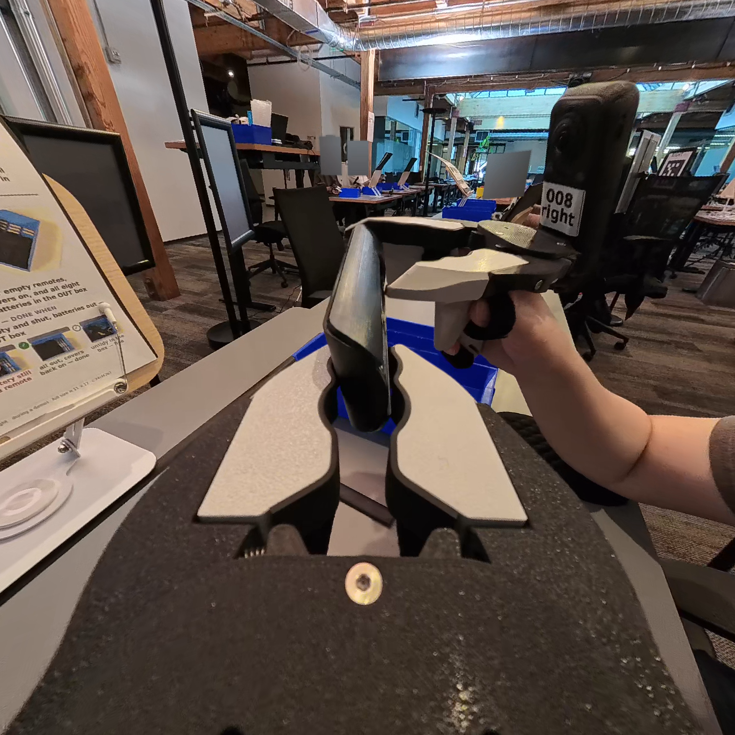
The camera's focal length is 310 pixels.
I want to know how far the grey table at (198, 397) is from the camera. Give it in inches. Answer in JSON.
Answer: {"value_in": 21.2}
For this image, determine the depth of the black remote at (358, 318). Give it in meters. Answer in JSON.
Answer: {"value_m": 0.096}
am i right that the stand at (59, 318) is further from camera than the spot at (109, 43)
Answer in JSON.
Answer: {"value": false}
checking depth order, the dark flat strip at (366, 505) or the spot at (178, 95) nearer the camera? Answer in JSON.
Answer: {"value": "dark flat strip at (366, 505)"}
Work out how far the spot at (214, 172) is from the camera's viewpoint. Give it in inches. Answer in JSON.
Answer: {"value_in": 30.4}
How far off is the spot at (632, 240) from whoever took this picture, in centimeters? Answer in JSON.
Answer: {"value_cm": 170.1}
